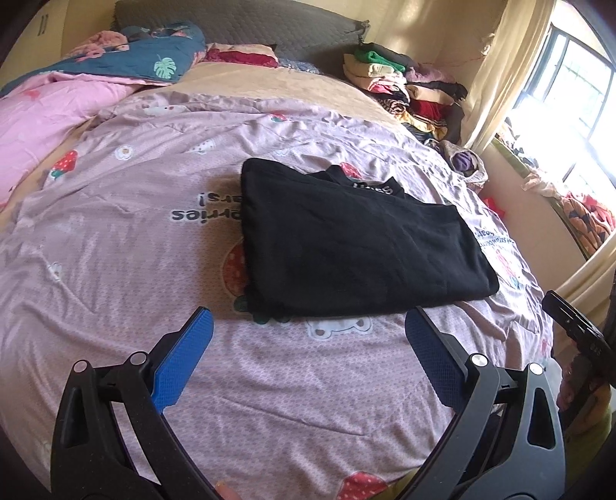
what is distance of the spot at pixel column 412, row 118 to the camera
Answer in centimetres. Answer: 147.9 centimetres
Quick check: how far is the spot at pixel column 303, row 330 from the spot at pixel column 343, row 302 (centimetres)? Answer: 4.9 centimetres
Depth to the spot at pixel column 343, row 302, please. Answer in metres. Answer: 0.232 metres
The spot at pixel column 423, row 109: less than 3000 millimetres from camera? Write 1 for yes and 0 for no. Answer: 1
